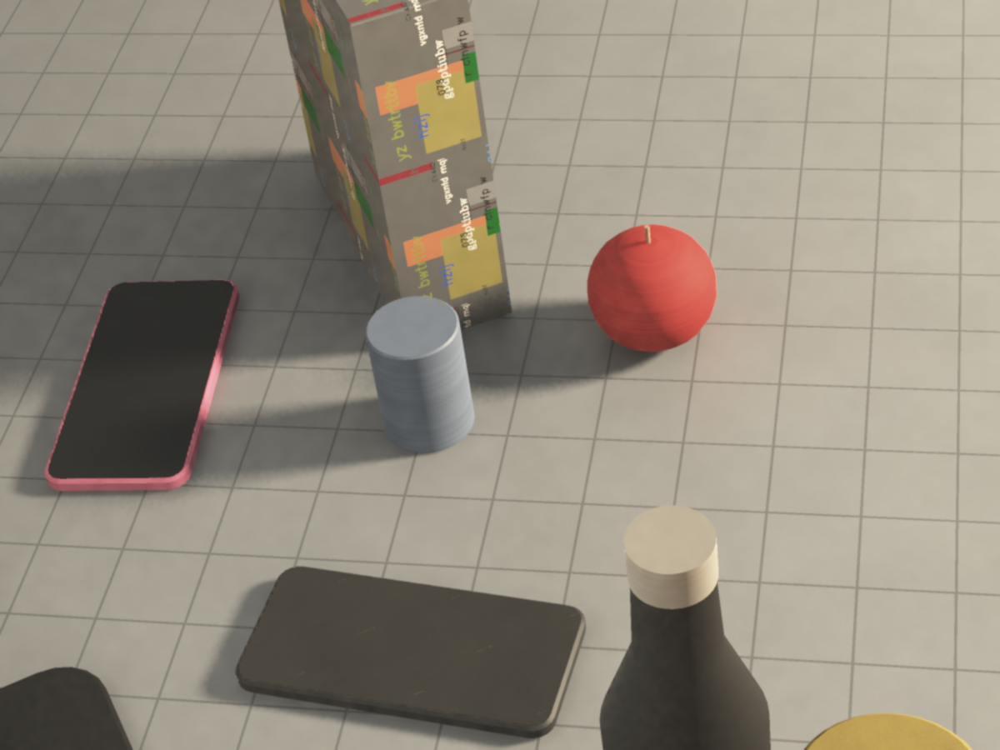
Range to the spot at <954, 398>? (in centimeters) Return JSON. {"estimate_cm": 103.7}
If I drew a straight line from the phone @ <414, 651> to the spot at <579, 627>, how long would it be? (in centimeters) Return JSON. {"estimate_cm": 7.5}
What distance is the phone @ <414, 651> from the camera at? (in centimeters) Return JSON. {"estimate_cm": 94.6}
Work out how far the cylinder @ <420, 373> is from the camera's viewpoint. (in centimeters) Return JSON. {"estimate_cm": 101.2}
